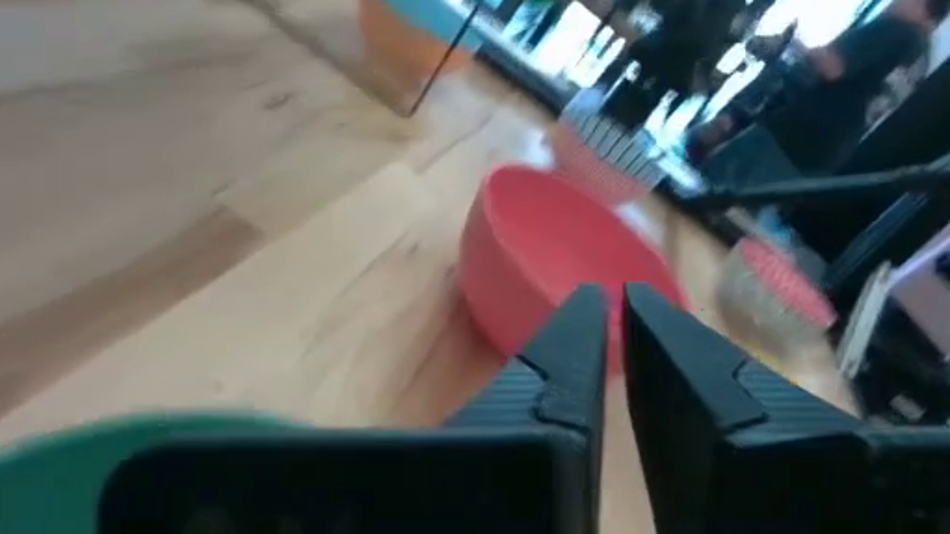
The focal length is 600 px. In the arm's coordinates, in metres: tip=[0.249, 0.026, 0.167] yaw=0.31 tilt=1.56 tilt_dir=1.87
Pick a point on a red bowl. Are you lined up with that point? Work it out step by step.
Red bowl: pixel (553, 246)
Spot straight below the gripper: below the image
Offset right in the image ≈ 0.059 m
Offset up in the image ≈ 0.288 m
Image right, in the arm's axes = (cos(yaw), sin(yaw)) = (cos(0.31), sin(0.31)) = (0.952, 0.305)
Image up, in the arm's axes = (-sin(yaw), cos(yaw)) = (-0.305, 0.952)
Move = offset right × image right + offset up × image up = 0.059 × (0.952, 0.305) + 0.288 × (-0.305, 0.952) = (-0.032, 0.292) m
New position = tip + move = (0.249, 0.026) + (-0.032, 0.292) = (0.217, 0.318) m
Length of the move = √((-0.032)² + 0.292²) = 0.294 m
Lined up (within 0.02 m)? 0.294 ≥ 0.02, so no
